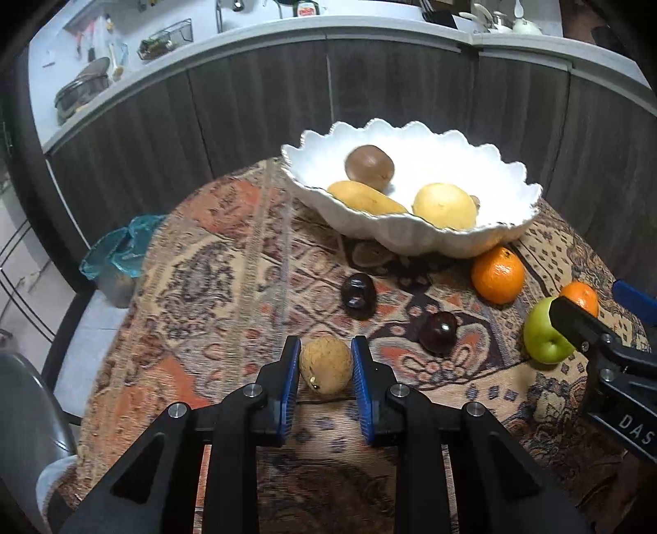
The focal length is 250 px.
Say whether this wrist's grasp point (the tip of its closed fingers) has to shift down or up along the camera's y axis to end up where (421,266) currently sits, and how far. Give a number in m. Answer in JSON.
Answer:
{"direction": "up", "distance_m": 0.045}

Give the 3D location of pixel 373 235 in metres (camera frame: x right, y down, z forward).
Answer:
(0.035, -0.031, 0.179)

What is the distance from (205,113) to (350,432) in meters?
0.810

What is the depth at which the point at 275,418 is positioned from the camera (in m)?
0.066

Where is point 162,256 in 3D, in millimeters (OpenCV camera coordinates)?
(-178, -25, 235)

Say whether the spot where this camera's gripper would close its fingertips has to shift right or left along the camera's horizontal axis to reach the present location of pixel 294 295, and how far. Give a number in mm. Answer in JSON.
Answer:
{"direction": "left", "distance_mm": 23}

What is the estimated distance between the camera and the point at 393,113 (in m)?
0.603

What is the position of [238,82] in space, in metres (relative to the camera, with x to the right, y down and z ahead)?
(-0.239, -0.543, 0.511)

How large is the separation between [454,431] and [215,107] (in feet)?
2.678

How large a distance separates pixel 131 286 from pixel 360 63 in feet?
3.583

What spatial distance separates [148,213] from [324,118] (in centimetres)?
73.4

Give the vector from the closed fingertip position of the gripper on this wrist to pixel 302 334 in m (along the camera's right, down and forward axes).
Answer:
(-0.015, 0.003, 0.035)

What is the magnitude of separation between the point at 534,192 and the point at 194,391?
33.5 centimetres

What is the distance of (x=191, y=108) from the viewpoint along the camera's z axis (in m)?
0.542

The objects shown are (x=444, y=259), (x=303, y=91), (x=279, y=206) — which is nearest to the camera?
(x=444, y=259)

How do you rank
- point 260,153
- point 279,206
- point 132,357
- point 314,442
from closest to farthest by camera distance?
1. point 314,442
2. point 132,357
3. point 279,206
4. point 260,153

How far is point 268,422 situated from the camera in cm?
6.4

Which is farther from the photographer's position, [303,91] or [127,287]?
[127,287]

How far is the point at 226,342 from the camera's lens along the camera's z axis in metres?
0.162

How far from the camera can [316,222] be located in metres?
0.258

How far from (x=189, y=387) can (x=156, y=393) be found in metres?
0.029

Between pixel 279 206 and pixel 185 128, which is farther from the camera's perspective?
pixel 185 128

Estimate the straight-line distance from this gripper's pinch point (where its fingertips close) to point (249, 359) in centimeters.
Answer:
5.7

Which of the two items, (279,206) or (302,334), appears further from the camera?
(279,206)

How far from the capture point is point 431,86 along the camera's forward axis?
52.9 centimetres

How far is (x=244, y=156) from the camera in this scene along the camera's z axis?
68.3cm

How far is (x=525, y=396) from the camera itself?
4.49 inches
